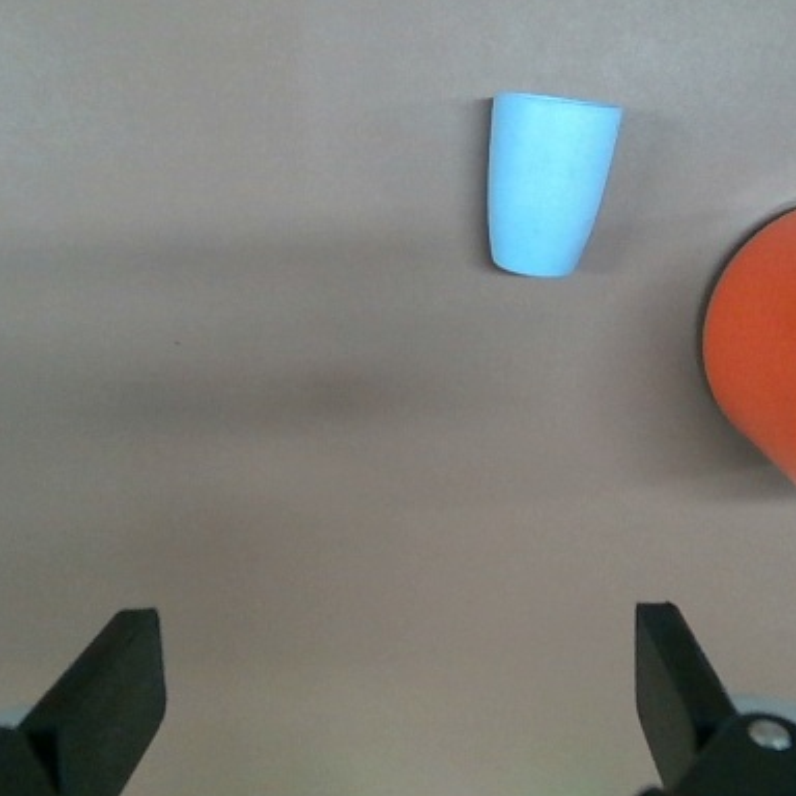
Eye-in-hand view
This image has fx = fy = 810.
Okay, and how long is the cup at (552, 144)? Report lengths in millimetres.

109 millimetres

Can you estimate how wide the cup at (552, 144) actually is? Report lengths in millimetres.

70 millimetres

